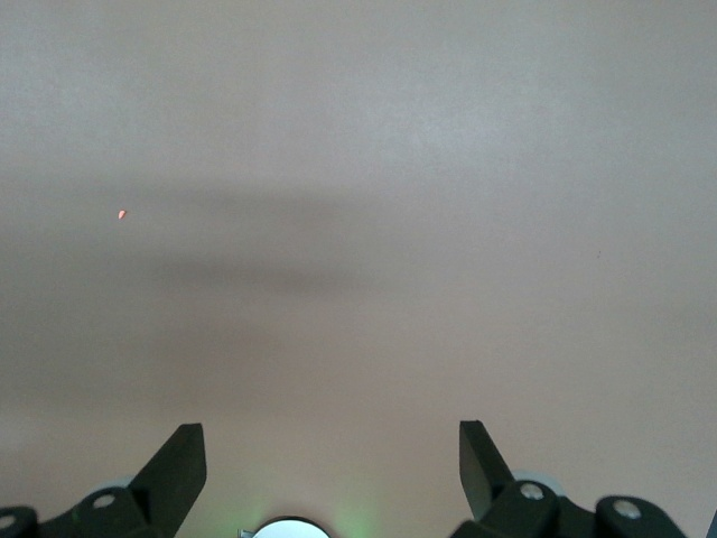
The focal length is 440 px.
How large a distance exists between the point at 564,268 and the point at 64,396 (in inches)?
30.23

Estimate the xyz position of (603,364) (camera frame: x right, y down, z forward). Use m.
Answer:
(0.354, 0.138, 0.630)

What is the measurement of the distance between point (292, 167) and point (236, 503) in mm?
550

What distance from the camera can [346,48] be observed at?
0.529 m

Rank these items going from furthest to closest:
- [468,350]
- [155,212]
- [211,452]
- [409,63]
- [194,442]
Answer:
1. [211,452]
2. [468,350]
3. [155,212]
4. [409,63]
5. [194,442]

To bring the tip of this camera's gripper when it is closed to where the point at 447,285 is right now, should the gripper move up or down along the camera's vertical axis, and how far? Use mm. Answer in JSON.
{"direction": "up", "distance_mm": 40}

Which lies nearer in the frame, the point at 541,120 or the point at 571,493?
the point at 541,120

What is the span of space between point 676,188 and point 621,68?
0.173m

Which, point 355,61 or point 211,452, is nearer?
point 355,61

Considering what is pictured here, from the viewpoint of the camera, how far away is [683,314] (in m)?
0.608

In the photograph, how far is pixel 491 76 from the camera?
534 mm

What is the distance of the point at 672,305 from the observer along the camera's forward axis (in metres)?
0.605

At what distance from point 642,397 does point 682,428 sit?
0.286ft

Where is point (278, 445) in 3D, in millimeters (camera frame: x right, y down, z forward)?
(-130, 274, 678)

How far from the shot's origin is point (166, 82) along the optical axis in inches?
21.42

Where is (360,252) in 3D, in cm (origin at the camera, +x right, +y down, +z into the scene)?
(-0.2, -2.5, 59.6)

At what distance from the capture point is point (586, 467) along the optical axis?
26.64 inches

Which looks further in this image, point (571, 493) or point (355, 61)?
point (571, 493)

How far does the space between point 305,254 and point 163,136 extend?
240mm

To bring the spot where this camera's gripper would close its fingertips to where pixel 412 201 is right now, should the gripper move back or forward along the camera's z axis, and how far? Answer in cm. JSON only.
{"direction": "forward", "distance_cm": 41.2}

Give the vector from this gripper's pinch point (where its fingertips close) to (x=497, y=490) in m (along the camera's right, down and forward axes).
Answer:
(0.047, -0.002, -0.051)

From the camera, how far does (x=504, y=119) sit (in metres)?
0.547

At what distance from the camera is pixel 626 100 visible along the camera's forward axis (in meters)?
0.537

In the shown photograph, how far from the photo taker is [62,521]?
0.103 m

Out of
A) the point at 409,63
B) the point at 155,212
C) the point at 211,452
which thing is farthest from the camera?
the point at 211,452

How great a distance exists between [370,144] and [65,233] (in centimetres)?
43.9

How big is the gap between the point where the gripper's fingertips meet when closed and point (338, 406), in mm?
516
